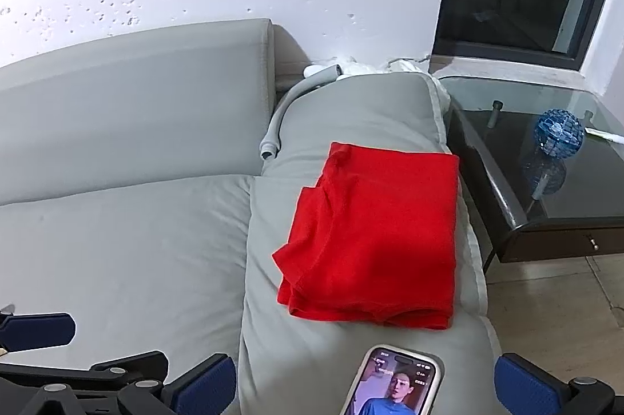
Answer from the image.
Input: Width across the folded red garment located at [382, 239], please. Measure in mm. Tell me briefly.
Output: 187 millimetres or so.
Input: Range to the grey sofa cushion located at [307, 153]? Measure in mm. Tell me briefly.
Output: The grey sofa cushion located at [307, 153] sits about 563 millimetres away.
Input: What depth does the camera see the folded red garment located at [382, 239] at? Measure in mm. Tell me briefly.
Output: Somewhere near 459 millimetres.
